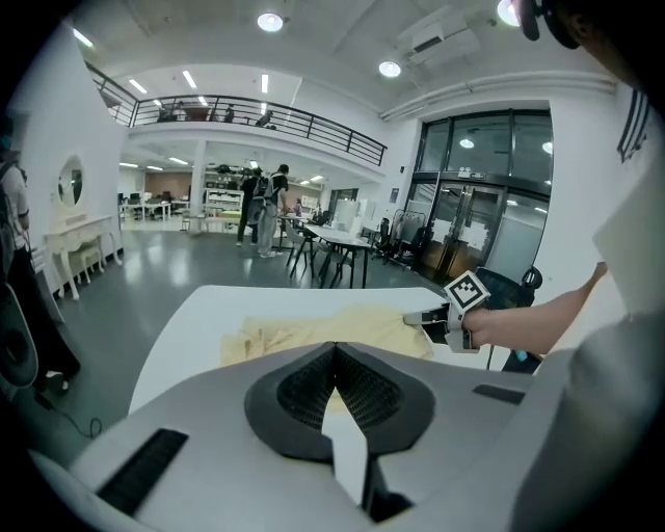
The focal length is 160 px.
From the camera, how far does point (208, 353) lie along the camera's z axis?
0.25 metres

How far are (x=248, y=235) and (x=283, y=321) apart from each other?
4.48 meters

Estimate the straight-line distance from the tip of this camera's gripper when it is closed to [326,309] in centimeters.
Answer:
42.9

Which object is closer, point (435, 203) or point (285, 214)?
point (285, 214)

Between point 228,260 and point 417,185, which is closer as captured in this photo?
point 228,260

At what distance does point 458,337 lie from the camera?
0.26m

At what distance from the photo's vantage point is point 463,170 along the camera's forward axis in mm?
2658

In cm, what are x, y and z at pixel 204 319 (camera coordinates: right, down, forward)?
(-34.5, 14.5, 33.6)

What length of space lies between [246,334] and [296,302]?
213 mm

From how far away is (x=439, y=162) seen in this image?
133.95 inches

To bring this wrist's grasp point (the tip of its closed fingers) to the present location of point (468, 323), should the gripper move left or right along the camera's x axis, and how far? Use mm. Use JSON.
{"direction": "right", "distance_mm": 262}

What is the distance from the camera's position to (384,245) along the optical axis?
408.9 centimetres

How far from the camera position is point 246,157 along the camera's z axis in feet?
13.94

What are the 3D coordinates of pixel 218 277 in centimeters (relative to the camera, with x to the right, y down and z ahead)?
(-156.3, 17.2, 185.5)

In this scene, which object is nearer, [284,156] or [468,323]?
[468,323]

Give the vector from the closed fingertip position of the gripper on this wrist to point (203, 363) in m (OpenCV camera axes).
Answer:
(-0.272, 0.145, 0.121)

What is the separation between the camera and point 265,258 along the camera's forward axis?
111.47 inches

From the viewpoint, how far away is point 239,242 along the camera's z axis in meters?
3.24

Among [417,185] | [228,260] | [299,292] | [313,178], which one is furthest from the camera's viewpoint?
[313,178]

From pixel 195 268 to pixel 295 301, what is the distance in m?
2.36

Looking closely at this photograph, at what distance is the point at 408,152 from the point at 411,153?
11.9cm

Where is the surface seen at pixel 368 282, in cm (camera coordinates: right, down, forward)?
(65.1, 31.6, 290.0)

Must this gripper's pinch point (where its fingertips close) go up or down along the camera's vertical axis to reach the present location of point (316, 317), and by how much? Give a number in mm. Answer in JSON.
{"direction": "down", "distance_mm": 108}

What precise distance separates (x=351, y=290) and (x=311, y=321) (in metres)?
0.31

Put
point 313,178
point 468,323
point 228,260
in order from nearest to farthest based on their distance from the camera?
point 468,323 → point 228,260 → point 313,178

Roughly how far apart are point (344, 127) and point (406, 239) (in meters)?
3.88

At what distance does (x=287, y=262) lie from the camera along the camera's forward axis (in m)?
2.82
